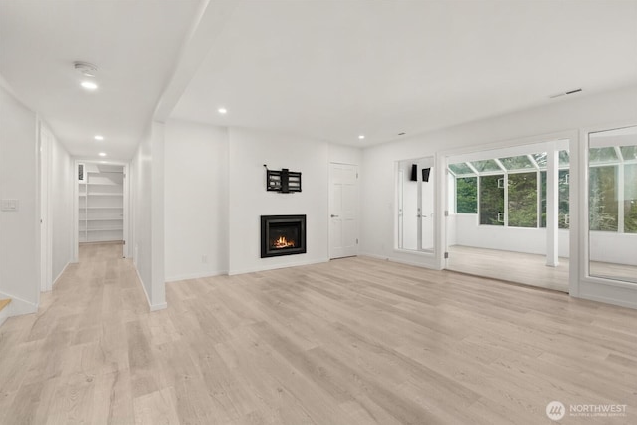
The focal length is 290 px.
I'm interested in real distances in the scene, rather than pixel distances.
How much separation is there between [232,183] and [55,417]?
3836mm

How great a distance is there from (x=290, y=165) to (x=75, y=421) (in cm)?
475

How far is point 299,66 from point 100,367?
310cm

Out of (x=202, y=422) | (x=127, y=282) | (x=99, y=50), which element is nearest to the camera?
(x=202, y=422)

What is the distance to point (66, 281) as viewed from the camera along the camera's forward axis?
4.72 meters

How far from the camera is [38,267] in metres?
3.48

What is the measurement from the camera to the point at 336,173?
6.69 m

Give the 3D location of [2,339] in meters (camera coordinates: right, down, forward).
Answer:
(-2.88, 1.16, 2.65)

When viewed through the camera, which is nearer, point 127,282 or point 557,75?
point 557,75

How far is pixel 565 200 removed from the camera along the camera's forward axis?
6.27m

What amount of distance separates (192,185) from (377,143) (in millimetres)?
4044

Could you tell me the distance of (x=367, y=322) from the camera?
9.86 ft

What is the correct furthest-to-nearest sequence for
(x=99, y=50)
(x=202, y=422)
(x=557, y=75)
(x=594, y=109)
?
(x=594, y=109) > (x=557, y=75) > (x=99, y=50) > (x=202, y=422)

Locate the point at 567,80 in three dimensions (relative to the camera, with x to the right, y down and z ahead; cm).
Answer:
(283, -150, 330)

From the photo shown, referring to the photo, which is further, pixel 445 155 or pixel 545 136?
pixel 445 155

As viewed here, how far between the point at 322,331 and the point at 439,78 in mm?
2981

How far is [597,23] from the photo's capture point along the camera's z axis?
7.51ft

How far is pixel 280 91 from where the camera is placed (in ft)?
11.7

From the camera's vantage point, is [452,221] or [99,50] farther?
[452,221]

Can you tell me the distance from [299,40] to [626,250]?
4.86m

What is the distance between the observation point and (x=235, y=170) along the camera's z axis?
5.15m

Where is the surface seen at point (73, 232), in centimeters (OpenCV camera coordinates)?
(-549, 46, 650)

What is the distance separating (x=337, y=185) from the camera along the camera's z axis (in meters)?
6.70
